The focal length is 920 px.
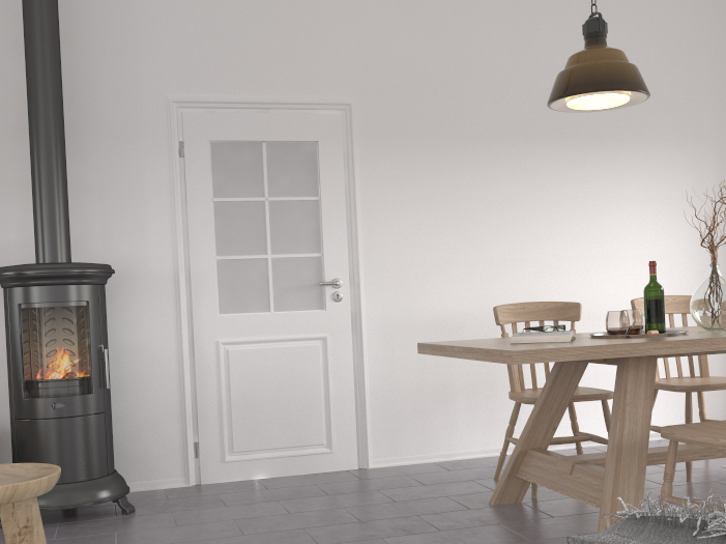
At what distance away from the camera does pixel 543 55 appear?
18.2 ft

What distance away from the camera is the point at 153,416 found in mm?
4859

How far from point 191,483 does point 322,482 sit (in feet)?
2.34

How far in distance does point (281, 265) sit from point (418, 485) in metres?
1.43

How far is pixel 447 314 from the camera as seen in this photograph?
210 inches

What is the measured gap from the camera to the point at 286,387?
16.6 ft

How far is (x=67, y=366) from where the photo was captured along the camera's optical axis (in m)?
4.19

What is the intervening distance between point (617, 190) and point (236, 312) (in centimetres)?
245

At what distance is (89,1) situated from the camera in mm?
4879

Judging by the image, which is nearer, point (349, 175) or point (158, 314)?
point (158, 314)

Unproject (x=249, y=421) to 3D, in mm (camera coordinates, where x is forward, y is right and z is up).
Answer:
(4994, -623, -816)

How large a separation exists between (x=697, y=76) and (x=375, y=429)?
119 inches

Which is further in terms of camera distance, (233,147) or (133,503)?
(233,147)

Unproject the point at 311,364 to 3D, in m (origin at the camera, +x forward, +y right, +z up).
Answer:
(5.10, -0.29, -0.51)

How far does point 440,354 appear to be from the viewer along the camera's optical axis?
378cm

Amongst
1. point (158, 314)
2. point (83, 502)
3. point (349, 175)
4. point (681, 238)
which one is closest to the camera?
point (83, 502)

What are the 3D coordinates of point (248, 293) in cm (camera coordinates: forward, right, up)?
(505, -63, -12)

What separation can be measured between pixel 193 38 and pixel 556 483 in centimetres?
301

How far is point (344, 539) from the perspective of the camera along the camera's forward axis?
360cm

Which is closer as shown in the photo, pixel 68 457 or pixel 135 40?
pixel 68 457

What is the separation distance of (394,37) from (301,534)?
2.92 meters

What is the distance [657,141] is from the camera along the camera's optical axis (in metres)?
5.75

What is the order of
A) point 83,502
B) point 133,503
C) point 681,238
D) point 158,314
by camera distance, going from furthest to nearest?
1. point 681,238
2. point 158,314
3. point 133,503
4. point 83,502
